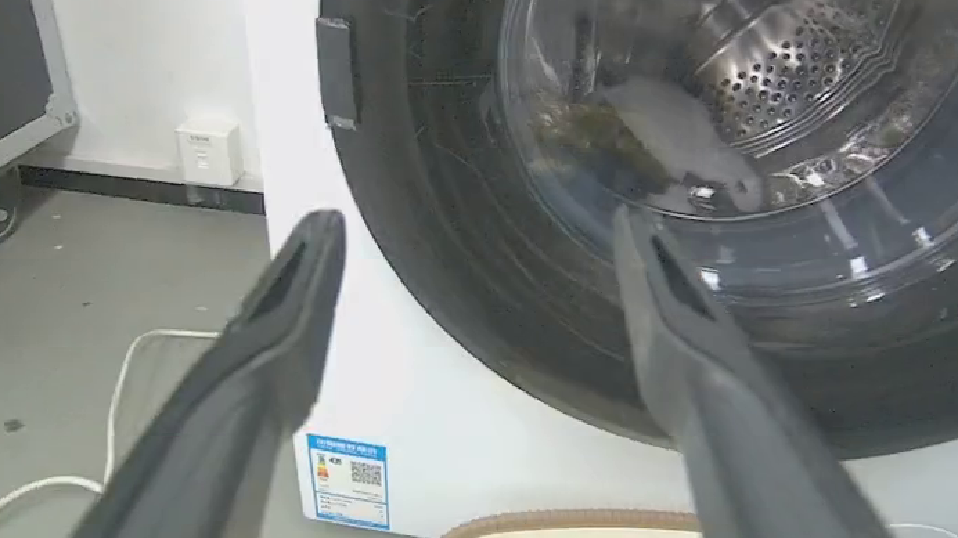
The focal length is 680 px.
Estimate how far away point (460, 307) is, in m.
0.43
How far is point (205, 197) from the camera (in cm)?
116.8
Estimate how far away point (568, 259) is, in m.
0.42
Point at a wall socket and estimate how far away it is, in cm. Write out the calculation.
Pixel: (205, 132)
Edge pixels: (207, 117), (210, 185)
Size in pixels = sqrt((210 - 207)^2 + (185 - 117)^2) = 68 px
True size ≈ 11.5 cm
Distance from the camera = focal length * true size / size in pixels = 680 * 11.5 / 68 = 115.0 cm
